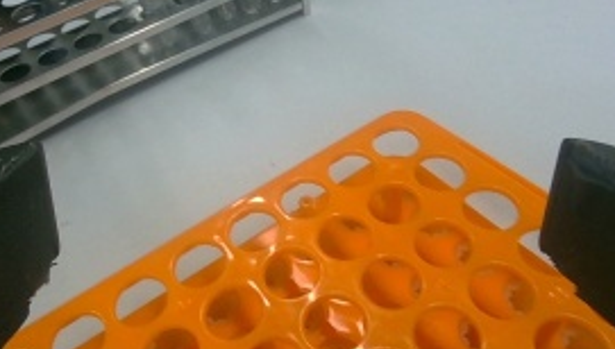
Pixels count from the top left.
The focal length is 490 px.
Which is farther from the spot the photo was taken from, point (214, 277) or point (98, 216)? Point (98, 216).
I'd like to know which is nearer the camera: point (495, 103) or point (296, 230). Point (296, 230).
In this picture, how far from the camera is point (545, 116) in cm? 27.1 cm.
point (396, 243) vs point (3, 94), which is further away Point (3, 94).
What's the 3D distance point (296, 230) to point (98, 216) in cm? 12.8 cm.
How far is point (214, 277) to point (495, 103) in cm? 19.2 cm.
